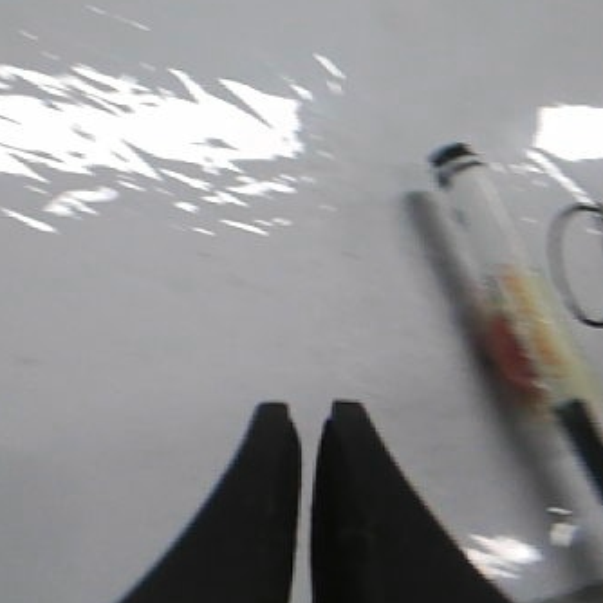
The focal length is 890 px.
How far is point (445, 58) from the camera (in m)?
0.32
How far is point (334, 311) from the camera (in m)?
0.26
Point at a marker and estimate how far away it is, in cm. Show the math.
Pixel: (535, 352)
Edges: (524, 397), (586, 366)
Size in the image = sqrt((586 - 524)^2 + (397 - 366)^2) = 69 px
Real size: about 2.0 cm
Distance from the camera = focal length * real size / size in the image = 890 * 2.0 / 69 = 25.8 cm
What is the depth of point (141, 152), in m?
0.25
